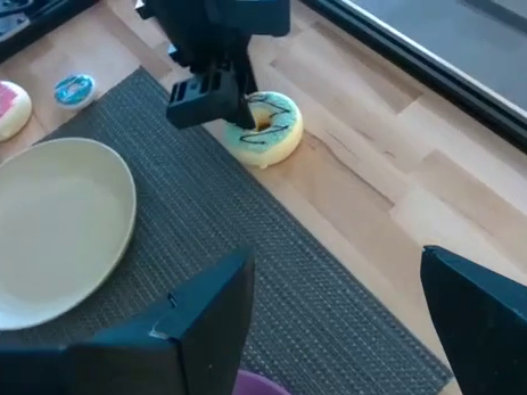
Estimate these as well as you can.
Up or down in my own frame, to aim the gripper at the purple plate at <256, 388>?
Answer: down
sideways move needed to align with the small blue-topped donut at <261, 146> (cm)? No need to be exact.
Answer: 6 to the left
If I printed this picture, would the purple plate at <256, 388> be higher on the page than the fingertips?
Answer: no
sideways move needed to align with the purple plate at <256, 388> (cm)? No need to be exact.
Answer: 5 to the left
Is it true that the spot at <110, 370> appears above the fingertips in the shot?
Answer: no
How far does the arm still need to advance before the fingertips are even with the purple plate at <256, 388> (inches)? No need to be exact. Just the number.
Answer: 5
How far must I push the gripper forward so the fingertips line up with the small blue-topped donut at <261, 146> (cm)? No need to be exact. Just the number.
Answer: 26
